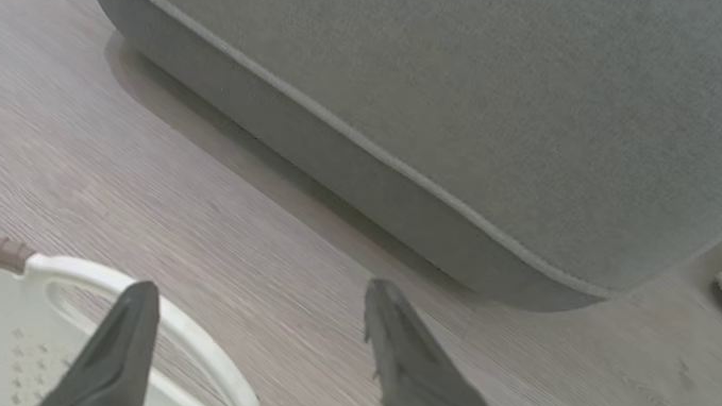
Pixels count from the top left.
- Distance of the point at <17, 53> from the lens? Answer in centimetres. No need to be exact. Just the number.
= 50
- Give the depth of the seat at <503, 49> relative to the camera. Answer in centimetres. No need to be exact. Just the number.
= 35
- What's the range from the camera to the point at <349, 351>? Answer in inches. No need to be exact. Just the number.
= 17
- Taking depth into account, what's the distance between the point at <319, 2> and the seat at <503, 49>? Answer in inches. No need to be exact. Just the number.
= 5
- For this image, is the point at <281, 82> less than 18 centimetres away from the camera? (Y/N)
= N
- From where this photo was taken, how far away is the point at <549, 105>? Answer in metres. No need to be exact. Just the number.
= 0.36
